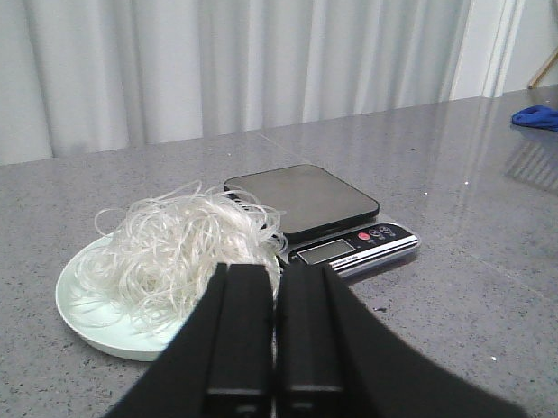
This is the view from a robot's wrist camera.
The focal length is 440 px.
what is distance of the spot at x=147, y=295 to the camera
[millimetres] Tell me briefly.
Somewhere near 343 millimetres.
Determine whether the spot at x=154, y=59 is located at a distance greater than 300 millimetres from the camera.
Yes.
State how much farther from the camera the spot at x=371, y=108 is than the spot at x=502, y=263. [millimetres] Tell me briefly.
Approximately 522 millimetres.
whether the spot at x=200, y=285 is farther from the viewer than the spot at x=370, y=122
No.
